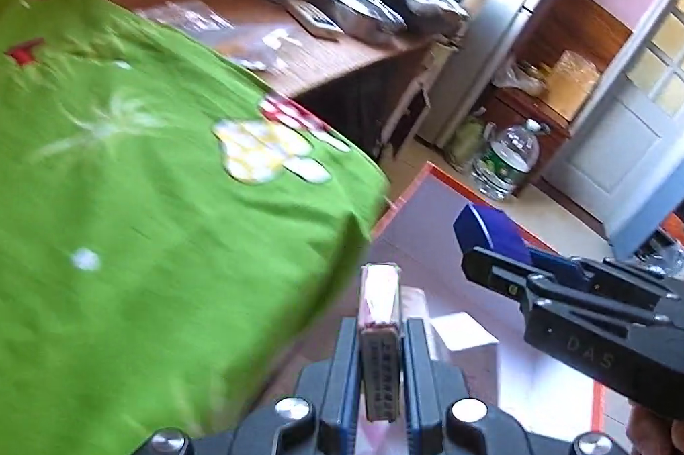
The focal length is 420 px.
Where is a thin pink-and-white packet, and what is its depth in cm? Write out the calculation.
Pixel: (379, 300)
Edge pixels: (359, 342), (400, 342)
Span in pixels = 400 - 359 = 41 px
Real span ≈ 1.0 cm
Distance from the camera = focal length · real span / span in pixels = 420 · 1.0 / 41 = 10.2 cm
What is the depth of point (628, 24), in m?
1.799
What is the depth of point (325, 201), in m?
0.217
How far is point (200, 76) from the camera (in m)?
0.248
